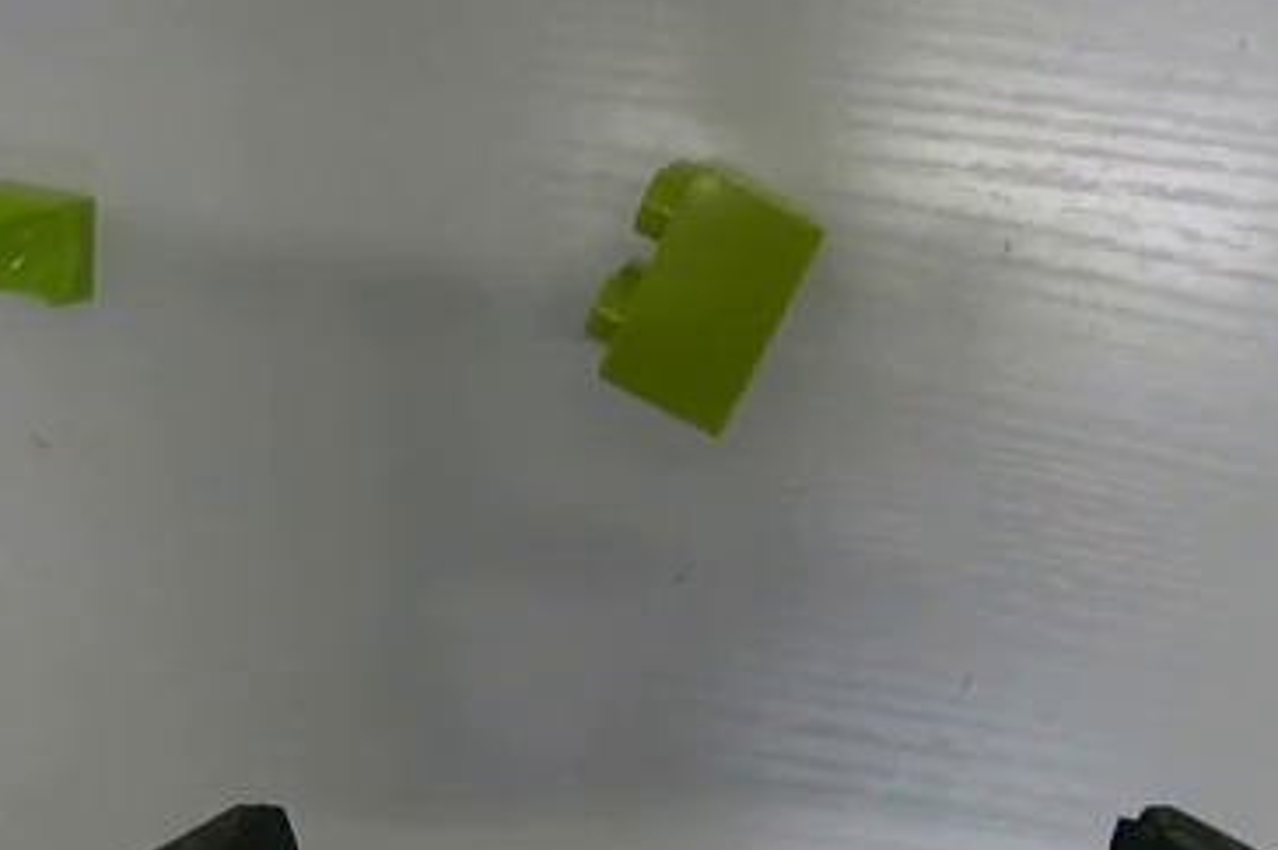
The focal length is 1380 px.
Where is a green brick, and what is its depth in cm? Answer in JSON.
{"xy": [22, 239], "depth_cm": 20.5}
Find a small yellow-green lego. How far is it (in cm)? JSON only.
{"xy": [684, 320], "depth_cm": 19.2}
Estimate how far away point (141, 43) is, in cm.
20.3
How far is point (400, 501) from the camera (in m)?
0.227
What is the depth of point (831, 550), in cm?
22.8
